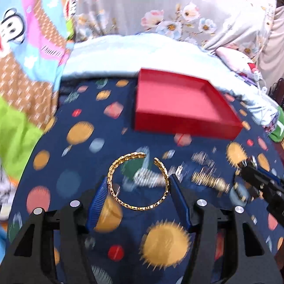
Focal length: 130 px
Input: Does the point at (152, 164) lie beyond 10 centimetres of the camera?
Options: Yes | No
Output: Yes
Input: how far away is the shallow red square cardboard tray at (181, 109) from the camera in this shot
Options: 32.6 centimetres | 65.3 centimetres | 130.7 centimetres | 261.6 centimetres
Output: 32.6 centimetres
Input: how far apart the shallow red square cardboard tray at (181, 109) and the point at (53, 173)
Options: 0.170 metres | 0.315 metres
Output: 0.315 metres
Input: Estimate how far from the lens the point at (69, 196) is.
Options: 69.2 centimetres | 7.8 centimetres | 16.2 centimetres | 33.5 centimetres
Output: 16.2 centimetres
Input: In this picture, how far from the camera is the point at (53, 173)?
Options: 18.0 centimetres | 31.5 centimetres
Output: 18.0 centimetres
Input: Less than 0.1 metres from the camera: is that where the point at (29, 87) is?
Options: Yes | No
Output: No
